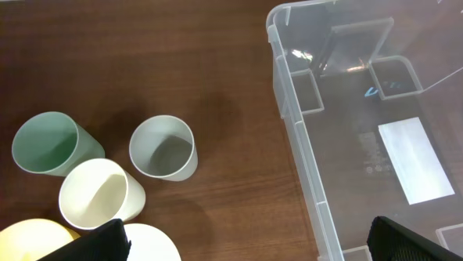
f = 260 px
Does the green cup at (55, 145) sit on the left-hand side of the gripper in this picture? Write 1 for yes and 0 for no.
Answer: 1
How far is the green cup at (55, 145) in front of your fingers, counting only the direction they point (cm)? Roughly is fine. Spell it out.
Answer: twenty-four centimetres
